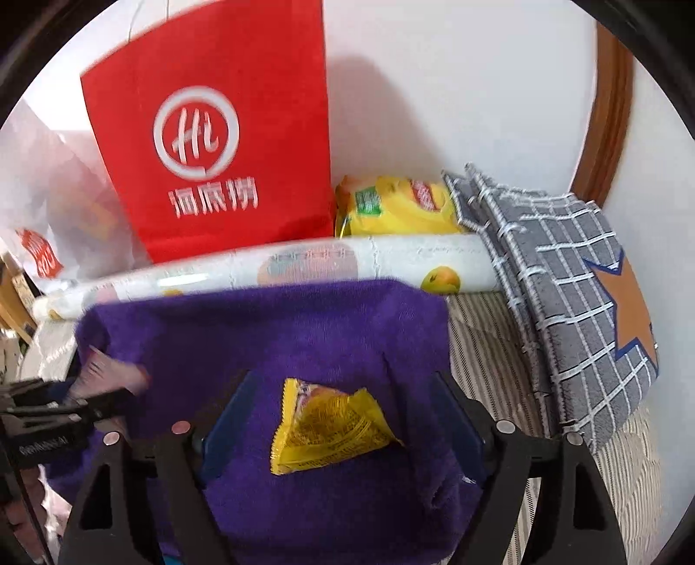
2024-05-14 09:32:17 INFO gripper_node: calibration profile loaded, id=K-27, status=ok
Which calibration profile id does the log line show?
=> The calibration profile id is K-27.
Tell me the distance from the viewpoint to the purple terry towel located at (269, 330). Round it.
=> 0.22 meters, roughly.
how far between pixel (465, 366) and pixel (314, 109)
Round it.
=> It's about 0.23 meters.
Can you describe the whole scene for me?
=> A purple cloth is spread over a striped surface with a crumpled yellow wrapper lying on it, and two dark gripper fingers reach in from the bottom. Behind the cloth are a long white patterned roll, a red bag with a white logo, a yellow packet and a clear plastic bag. A grey checked cushion with a star leans at the right, and part of another gripper shows at the left.
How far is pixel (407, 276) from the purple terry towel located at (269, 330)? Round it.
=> About 0.12 meters, straight-line.
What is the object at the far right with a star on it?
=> A grey checked cushion
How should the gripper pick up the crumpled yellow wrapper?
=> Pinch it gently by an edge
